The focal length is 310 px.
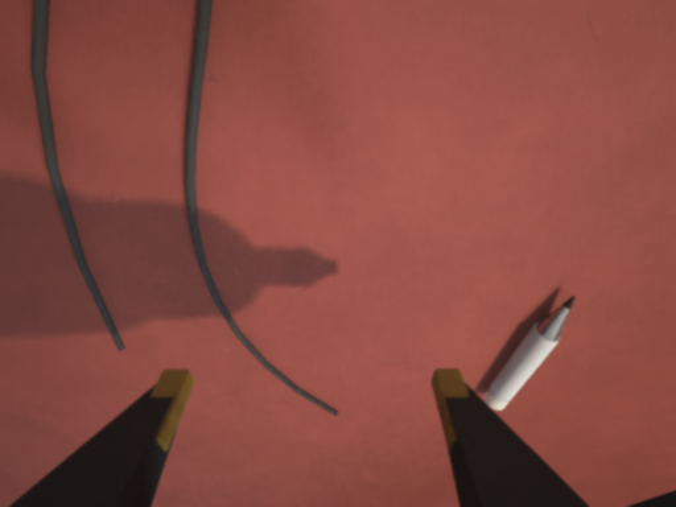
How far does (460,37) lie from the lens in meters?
0.100

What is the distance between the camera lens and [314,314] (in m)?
0.172

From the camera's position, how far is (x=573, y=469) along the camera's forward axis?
10.74 inches

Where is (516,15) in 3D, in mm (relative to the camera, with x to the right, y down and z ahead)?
(55, -73, 96)

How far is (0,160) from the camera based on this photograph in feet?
0.415

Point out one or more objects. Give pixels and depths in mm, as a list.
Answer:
- marker (527, 357): 171 mm

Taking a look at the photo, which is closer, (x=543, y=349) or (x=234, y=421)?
(x=543, y=349)

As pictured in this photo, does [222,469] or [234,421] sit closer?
[234,421]

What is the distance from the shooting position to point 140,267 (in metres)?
0.156

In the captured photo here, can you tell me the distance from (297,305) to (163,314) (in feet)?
0.251

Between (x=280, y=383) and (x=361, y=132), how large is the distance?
16.8 cm

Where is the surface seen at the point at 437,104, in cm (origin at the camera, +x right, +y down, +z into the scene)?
(3.5, -5.2, 11.1)

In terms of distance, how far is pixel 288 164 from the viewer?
0.124m

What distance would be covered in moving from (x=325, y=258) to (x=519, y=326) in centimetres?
11.5

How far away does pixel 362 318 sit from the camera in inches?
6.82

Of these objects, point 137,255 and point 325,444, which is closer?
point 137,255

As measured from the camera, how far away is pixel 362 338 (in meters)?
0.183
